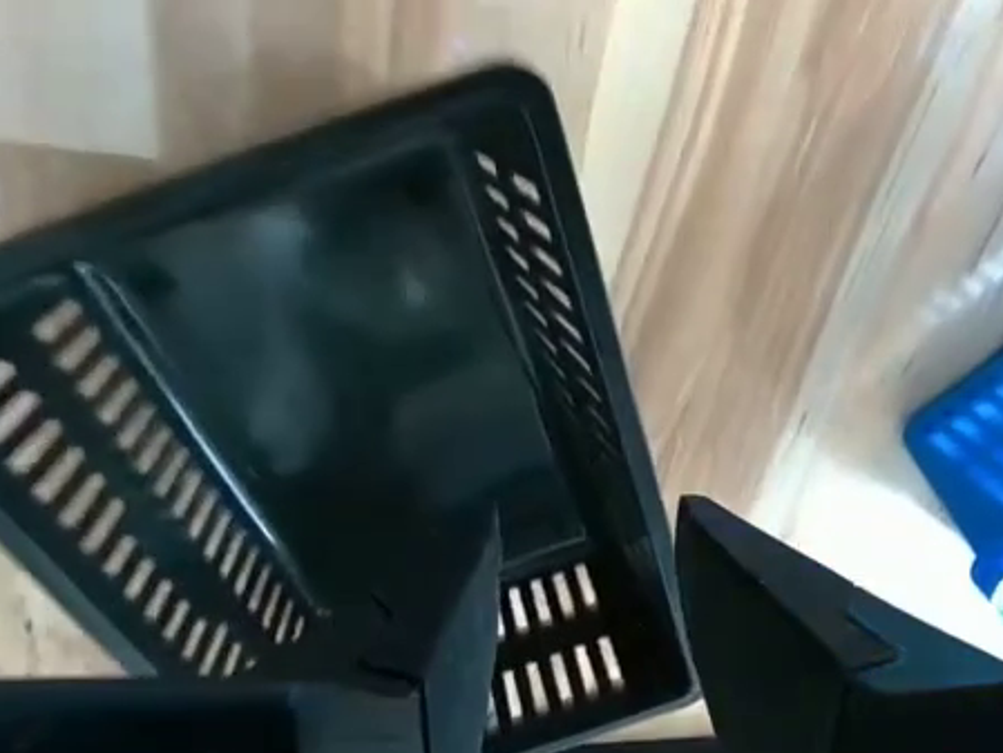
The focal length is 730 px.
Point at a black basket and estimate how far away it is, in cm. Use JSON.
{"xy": [242, 528], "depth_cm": 19.3}
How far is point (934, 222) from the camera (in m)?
0.194
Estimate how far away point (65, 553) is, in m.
0.135
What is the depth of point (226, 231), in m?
0.158
